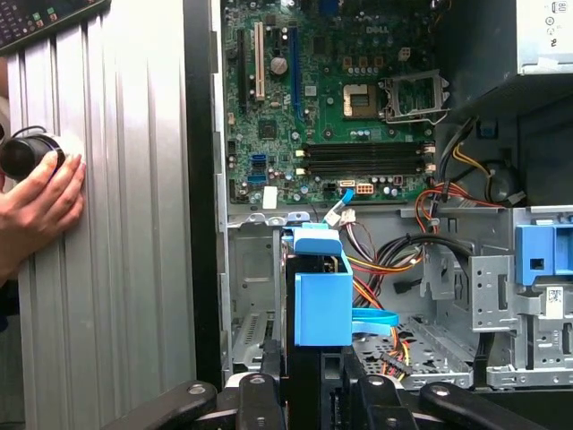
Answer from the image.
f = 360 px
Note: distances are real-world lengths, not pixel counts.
Between the point at x=498, y=348 and the point at x=329, y=107, the distance is 30cm.
Between the point at x=322, y=78 and the point at x=458, y=391, the distance is 38cm.
Between the point at x=296, y=61 and the point at x=353, y=46, the distance is 7cm.
